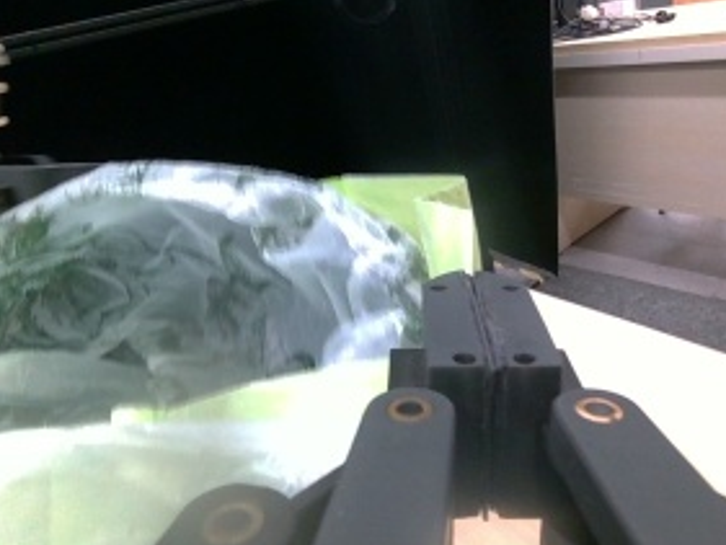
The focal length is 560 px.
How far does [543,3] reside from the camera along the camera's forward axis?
123.6 centimetres

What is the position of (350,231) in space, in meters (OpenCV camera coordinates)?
(-0.004, -0.013, 0.178)

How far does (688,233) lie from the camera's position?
1.892m

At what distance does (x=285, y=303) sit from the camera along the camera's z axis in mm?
181

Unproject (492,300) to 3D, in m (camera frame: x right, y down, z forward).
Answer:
(0.026, 0.006, 0.109)

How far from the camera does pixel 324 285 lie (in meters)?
0.176

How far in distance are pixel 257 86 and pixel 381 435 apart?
4.887 ft

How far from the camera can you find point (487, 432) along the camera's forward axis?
8.1cm

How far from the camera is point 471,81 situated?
1.510 m

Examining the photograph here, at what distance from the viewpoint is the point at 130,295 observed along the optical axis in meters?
0.191

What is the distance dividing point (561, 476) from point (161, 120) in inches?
55.05

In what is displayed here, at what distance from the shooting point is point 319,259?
17.8 cm

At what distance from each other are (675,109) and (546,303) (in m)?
1.149

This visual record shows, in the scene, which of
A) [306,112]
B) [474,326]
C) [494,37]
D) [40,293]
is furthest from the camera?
[306,112]

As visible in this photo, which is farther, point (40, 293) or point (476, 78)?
point (476, 78)

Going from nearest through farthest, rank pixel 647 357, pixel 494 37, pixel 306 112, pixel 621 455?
pixel 621 455, pixel 647 357, pixel 494 37, pixel 306 112

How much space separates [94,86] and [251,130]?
1.223ft

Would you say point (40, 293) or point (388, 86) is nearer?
point (40, 293)

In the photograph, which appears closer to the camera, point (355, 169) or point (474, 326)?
point (474, 326)

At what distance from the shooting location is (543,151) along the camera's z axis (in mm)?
1435

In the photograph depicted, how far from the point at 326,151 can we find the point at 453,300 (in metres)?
1.566

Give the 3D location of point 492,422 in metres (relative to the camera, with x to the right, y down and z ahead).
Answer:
(0.019, 0.022, 0.080)

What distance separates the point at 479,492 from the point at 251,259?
0.120 m
